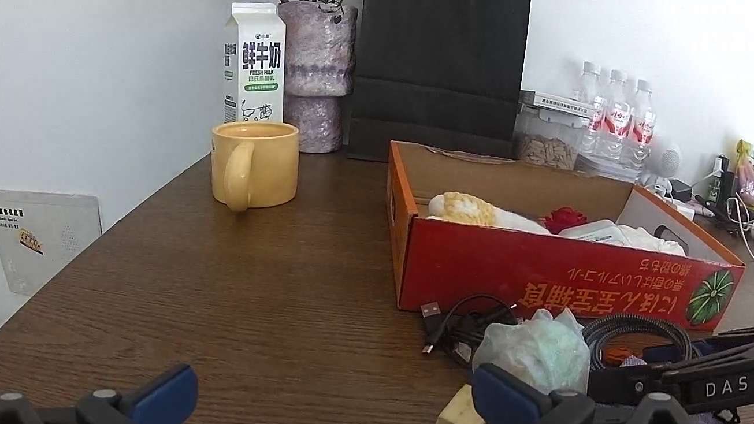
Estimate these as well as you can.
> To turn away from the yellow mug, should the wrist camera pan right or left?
right
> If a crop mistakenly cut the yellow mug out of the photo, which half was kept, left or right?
right
